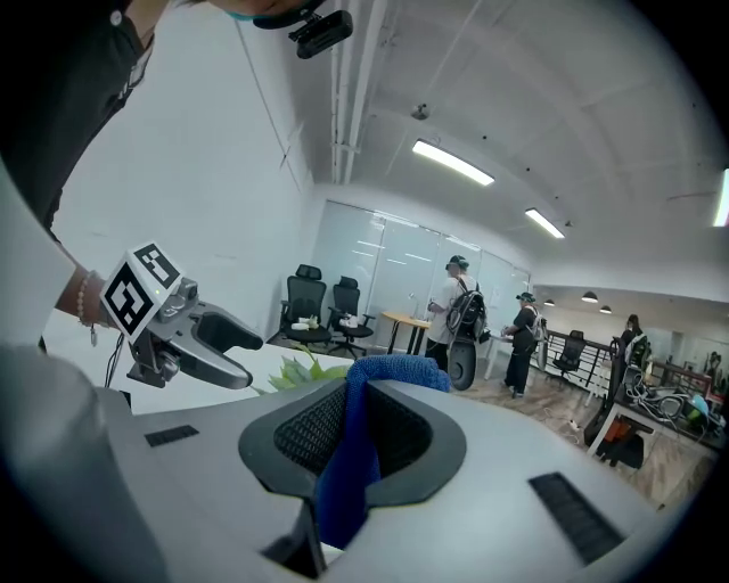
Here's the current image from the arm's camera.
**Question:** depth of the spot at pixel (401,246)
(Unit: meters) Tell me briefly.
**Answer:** About 2.87 m from the camera.

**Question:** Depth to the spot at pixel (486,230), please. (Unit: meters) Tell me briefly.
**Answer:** 3.10 m or so.

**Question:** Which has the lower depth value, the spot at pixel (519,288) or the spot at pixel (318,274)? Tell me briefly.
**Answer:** The spot at pixel (318,274) is nearer.

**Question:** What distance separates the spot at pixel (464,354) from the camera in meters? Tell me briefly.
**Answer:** Estimated at 1.37 m.

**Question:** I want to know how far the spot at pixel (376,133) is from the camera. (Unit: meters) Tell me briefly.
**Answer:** Roughly 2.12 m from the viewpoint.

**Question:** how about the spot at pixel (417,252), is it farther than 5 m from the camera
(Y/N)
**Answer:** N

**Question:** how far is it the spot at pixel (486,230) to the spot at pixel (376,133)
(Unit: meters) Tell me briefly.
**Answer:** 2.87 m or so.

